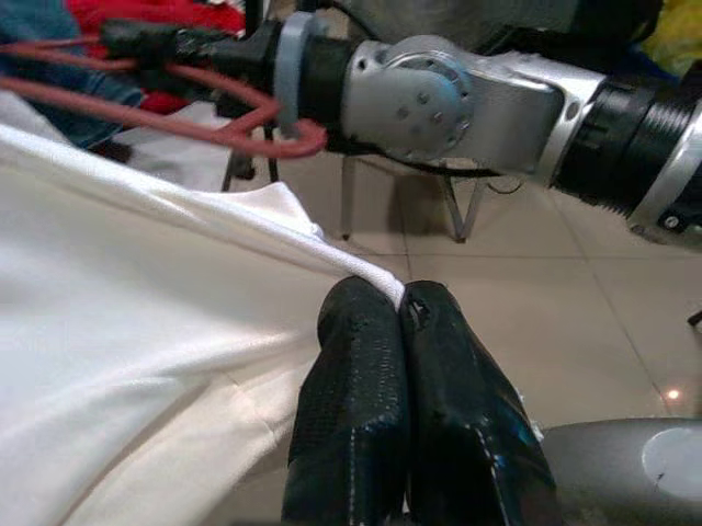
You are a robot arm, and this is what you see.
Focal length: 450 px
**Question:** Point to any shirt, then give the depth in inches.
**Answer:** (132, 285), 4.4 inches

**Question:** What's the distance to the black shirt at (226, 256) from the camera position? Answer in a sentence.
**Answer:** This photo doesn't show any black shirt.

